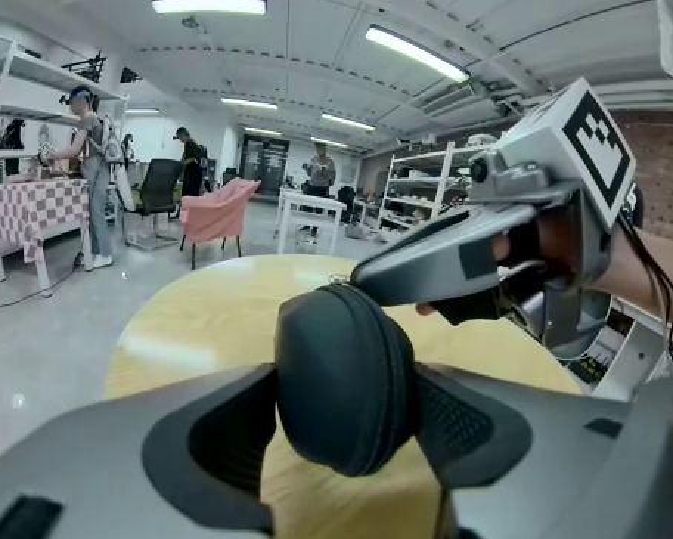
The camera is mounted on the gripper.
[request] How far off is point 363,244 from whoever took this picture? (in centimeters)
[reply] 441.2 centimeters
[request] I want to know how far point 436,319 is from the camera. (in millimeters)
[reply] 340 millimeters
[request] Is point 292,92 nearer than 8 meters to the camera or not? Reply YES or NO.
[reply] YES
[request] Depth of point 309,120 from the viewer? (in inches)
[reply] 192.3 inches
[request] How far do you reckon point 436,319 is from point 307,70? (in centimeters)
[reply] 409.3 centimeters
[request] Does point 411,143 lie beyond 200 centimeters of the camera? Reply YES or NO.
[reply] YES
